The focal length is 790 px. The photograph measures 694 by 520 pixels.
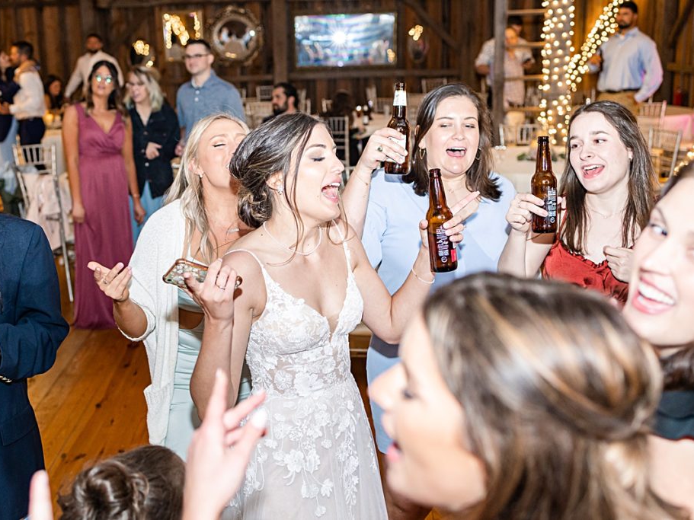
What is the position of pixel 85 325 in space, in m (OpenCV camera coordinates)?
(-1.67, 0.42, 5.04)

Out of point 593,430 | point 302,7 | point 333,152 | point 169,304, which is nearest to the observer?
point 593,430

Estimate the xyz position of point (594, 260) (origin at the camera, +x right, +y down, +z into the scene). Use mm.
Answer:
(743, 0, 2376)

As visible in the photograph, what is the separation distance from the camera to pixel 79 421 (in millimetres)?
3769

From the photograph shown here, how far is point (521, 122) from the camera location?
7.92 meters

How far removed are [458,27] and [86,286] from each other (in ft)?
26.7

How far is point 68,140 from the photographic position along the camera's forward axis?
4.80 metres

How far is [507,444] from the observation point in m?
0.83

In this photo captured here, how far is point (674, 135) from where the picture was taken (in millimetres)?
6321

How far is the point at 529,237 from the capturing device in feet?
8.01

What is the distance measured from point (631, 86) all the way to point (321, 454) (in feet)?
24.0

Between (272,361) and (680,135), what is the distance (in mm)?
5134

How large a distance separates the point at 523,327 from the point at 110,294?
5.09 ft

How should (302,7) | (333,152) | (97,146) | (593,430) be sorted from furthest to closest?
(302,7)
(97,146)
(333,152)
(593,430)

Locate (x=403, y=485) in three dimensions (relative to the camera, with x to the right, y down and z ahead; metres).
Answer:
(0.07, 0.27, 0.93)

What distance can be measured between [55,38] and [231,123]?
10262mm

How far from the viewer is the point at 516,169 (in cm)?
550

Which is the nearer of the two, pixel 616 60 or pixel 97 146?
pixel 97 146

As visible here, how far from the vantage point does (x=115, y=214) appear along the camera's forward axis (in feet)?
16.5

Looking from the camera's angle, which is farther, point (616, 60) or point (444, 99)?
point (616, 60)

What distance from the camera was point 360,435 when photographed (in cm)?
213

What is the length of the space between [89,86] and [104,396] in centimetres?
194

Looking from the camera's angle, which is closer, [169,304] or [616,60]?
[169,304]
